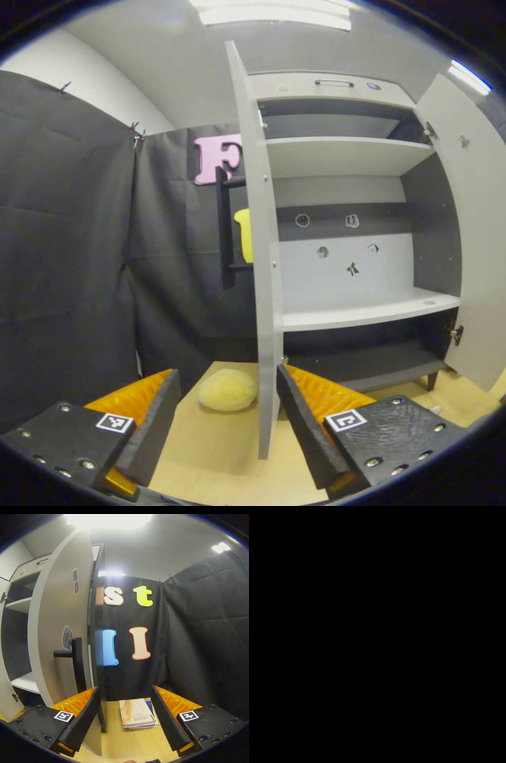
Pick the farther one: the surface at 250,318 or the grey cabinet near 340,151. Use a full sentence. Of the two, the surface at 250,318 and the grey cabinet near 340,151, the farther is the surface at 250,318.
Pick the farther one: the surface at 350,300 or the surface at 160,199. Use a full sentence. Of the two, the surface at 350,300 and the surface at 160,199, the farther is the surface at 160,199.
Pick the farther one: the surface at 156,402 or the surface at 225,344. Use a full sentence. Of the two, the surface at 156,402 and the surface at 225,344, the farther is the surface at 225,344.
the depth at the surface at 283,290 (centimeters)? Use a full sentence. The range from the camera to the surface at 283,290 is 73.5 cm.
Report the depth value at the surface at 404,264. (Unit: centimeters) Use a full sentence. The camera is separated from the surface at 404,264 by 67.3 cm.
